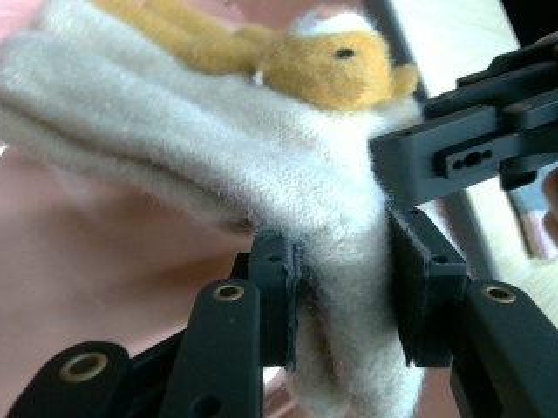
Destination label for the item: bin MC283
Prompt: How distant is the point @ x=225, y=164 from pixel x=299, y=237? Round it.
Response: The vector from pixel x=299, y=237 to the point @ x=225, y=164 has a length of 2 centimetres.

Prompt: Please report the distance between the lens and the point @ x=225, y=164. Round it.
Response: The distance from the camera to the point @ x=225, y=164 is 8 centimetres.

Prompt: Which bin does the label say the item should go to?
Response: The label says it should go to bin MC283.

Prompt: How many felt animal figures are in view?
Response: Just one.

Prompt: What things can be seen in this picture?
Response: There is a cream knitted item, a small mustard-yellow felt animal figure, black gripper parts, a pinkish surface, and part of a hand at the right edge.

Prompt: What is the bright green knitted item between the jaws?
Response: The knitted item between the jaws is cream or off-white, not bright green.

